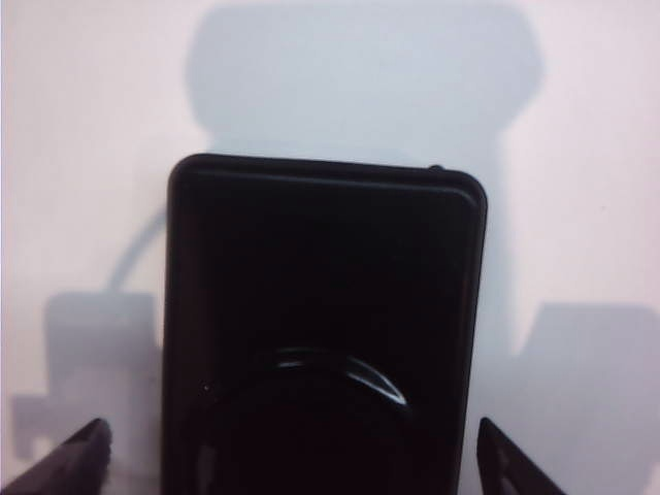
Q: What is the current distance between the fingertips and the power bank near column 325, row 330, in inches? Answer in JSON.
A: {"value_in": 0.8}
